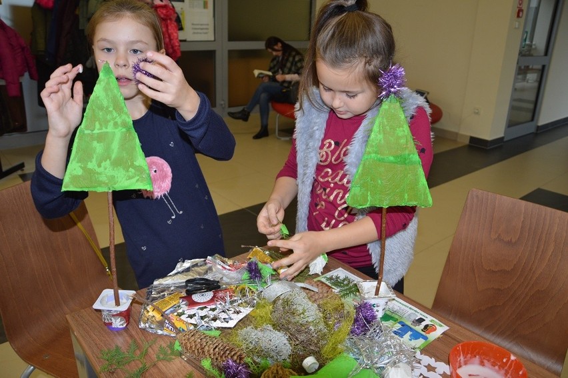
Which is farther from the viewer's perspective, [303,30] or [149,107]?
[303,30]

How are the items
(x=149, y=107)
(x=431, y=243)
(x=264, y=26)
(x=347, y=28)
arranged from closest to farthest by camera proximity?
(x=347, y=28)
(x=149, y=107)
(x=431, y=243)
(x=264, y=26)

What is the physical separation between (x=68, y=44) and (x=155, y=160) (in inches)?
120

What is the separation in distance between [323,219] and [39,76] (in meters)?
3.74

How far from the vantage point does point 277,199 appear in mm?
1320

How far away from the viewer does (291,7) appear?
6281 mm

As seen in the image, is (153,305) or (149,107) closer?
(153,305)

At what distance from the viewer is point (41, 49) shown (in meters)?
3.81

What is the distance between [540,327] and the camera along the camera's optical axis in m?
1.15

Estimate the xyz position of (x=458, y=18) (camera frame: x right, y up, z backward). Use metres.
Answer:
(1.98, 1.93, -4.95)

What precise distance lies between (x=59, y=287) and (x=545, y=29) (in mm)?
5913

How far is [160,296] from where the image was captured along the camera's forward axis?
0.98m

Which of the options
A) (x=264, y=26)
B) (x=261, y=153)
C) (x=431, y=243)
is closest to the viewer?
(x=431, y=243)

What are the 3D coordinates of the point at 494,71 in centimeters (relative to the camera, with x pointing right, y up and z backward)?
(228, 128, -473)

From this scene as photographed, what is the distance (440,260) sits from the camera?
2627mm

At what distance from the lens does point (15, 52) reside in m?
3.49

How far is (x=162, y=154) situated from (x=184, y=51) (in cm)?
449

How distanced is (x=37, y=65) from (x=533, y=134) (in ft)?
19.0

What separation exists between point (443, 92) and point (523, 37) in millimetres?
997

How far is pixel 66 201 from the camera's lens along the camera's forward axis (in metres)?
1.11

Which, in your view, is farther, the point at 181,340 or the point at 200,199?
the point at 200,199

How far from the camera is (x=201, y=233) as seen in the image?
134 centimetres

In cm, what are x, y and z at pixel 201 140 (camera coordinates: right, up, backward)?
(-21, 12, -109)
